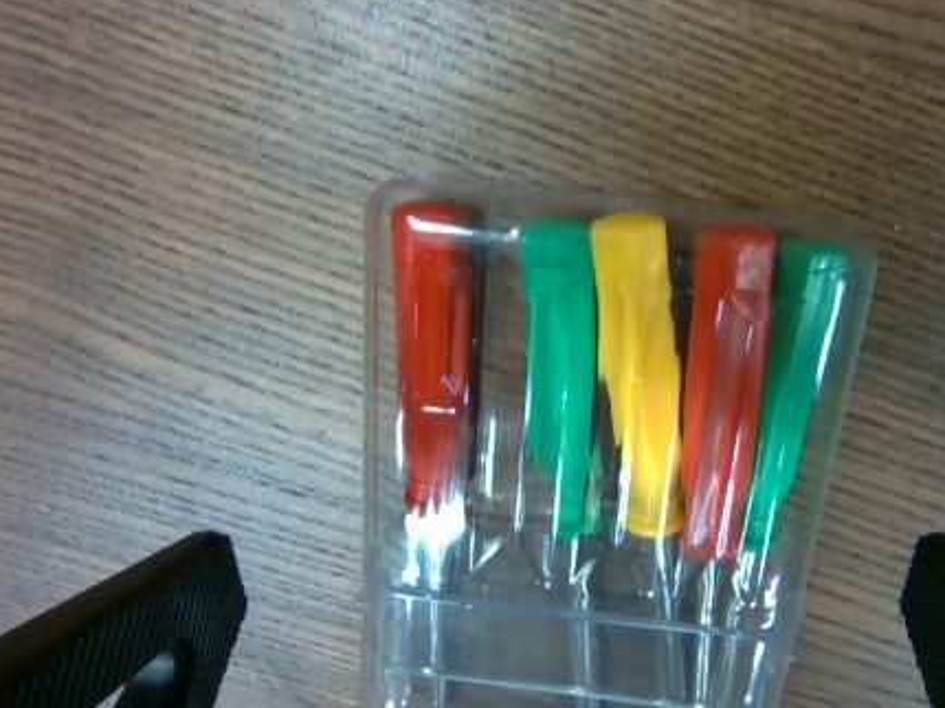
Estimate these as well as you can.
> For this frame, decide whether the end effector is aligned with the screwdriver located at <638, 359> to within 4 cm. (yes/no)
yes
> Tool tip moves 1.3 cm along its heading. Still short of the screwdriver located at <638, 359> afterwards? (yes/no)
yes
